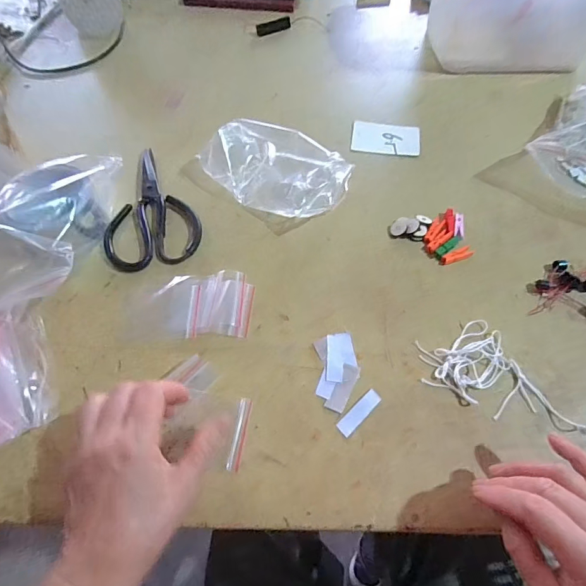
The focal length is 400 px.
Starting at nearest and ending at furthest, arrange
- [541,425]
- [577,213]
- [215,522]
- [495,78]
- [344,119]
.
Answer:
1. [215,522]
2. [541,425]
3. [577,213]
4. [344,119]
5. [495,78]

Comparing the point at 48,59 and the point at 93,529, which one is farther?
the point at 48,59

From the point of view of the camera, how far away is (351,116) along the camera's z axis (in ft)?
1.876

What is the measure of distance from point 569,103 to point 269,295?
19.84 inches

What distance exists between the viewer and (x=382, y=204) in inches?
18.83

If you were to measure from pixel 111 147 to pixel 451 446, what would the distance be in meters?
0.550

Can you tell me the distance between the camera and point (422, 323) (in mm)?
396

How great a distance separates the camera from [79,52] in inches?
27.93

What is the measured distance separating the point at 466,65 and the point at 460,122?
0.138m

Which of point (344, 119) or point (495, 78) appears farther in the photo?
point (495, 78)

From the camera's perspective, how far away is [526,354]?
0.376 meters

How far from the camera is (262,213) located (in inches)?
18.69

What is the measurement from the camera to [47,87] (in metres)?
0.632

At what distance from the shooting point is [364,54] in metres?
0.660

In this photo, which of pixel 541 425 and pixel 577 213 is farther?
pixel 577 213

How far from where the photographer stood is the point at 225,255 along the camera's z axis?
0.445 m

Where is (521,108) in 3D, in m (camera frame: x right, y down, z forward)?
(0.337, -0.271, 0.578)

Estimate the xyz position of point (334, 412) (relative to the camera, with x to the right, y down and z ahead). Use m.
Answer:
(0.037, 0.107, 0.349)

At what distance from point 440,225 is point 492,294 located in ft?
0.324

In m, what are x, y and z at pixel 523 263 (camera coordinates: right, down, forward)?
(0.256, -0.033, 0.430)

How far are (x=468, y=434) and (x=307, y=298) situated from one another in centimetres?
19.8

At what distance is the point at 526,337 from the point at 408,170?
25.3 centimetres

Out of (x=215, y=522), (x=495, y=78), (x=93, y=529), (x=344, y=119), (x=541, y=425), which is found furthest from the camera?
(x=495, y=78)
